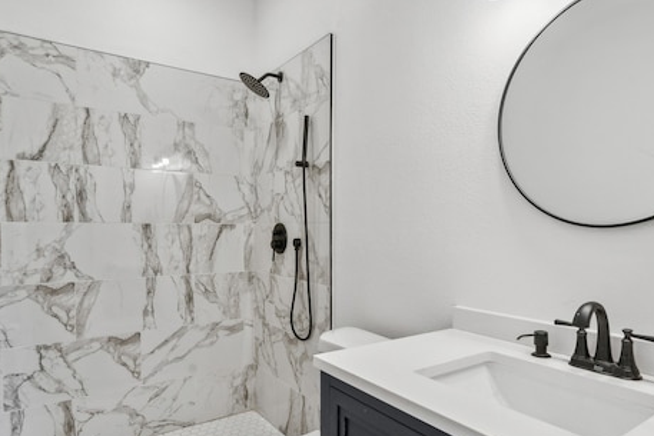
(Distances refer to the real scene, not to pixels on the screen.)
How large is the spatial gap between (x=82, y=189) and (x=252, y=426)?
5.54ft

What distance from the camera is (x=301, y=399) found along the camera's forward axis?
238cm

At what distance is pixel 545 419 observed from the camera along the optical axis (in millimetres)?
1061

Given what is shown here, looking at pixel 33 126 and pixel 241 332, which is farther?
pixel 241 332

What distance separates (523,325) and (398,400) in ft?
1.81

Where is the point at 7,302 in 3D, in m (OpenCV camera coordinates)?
(-1.56, 0.42, 2.28)

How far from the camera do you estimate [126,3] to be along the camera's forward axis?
265 cm

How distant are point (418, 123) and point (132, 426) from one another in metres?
2.29

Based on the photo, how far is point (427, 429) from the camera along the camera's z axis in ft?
2.83

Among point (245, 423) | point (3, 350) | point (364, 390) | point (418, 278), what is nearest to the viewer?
point (364, 390)

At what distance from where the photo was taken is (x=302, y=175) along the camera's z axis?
243cm

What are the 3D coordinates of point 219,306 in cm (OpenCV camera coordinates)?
(-67, 57, 285)

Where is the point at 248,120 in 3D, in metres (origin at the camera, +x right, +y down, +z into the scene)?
(-0.51, -0.64, 3.01)

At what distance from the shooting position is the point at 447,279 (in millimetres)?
1540

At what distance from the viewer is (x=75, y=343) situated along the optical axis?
2.44 meters

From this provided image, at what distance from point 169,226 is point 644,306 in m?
2.39

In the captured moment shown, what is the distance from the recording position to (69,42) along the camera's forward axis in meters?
2.48

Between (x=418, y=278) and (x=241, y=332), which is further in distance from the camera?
(x=241, y=332)

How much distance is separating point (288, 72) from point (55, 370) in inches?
79.8

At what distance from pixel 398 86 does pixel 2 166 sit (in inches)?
76.9

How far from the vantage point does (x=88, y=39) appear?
8.29ft

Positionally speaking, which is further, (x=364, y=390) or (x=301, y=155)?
(x=301, y=155)

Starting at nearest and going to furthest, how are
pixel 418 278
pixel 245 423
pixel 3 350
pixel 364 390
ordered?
1. pixel 364 390
2. pixel 418 278
3. pixel 3 350
4. pixel 245 423
